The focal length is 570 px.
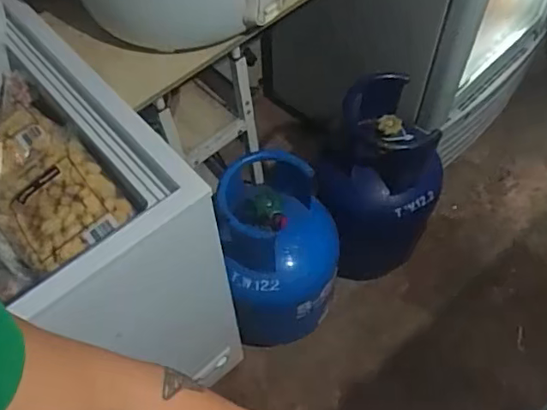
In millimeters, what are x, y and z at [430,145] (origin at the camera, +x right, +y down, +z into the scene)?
(302, -114, 1107)

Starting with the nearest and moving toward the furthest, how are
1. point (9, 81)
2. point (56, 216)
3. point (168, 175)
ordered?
point (168, 175)
point (56, 216)
point (9, 81)

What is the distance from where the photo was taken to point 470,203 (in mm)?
1610

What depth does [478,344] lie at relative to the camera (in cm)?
140.1

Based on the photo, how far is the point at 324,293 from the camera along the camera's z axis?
3.901 ft

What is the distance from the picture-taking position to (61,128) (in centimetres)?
99.8

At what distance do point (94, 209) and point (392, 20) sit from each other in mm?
853

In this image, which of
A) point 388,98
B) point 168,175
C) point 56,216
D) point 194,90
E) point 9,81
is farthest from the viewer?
point 194,90

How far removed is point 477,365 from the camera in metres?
1.372

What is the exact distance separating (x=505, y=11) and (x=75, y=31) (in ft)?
3.355

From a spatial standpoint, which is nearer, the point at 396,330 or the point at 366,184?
the point at 366,184

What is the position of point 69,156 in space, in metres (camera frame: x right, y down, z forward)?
(-0.340, -0.081, 0.923)

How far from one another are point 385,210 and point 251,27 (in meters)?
0.511

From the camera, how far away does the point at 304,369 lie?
4.593 feet

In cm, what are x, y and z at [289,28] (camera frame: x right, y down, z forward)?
(4.2, -47.3, 150.9)

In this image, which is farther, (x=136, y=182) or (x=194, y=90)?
(x=194, y=90)

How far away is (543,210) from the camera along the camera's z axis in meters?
1.601

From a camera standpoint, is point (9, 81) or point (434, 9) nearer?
point (9, 81)

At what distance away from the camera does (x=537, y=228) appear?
5.201ft

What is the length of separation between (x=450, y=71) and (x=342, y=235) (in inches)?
17.90

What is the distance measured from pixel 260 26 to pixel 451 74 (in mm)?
508

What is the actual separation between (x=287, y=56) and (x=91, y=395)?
1.331 metres

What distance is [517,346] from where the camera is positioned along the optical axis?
1.391 metres
